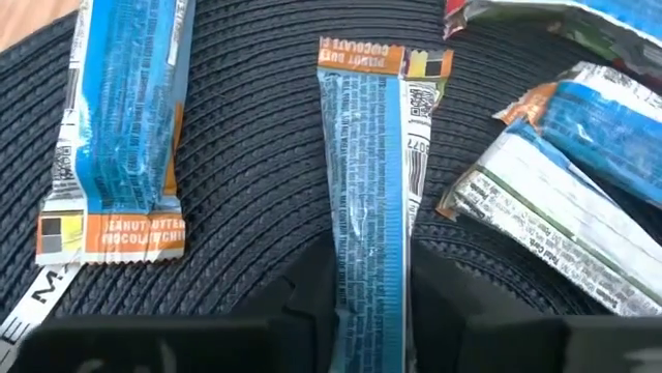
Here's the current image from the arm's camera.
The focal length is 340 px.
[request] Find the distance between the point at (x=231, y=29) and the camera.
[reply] Roughly 12.7 centimeters.
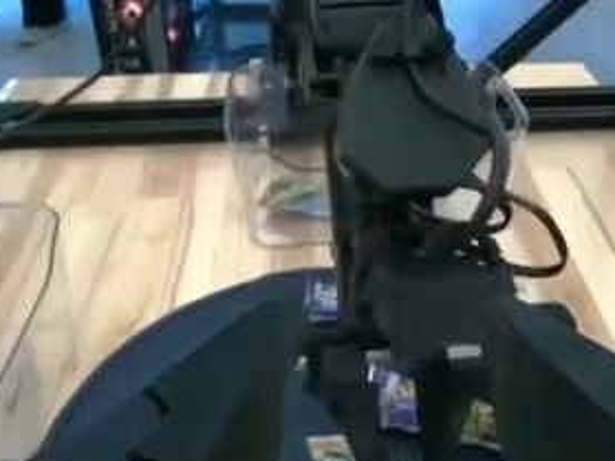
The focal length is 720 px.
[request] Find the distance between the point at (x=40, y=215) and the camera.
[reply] Roughly 68.9 centimeters.
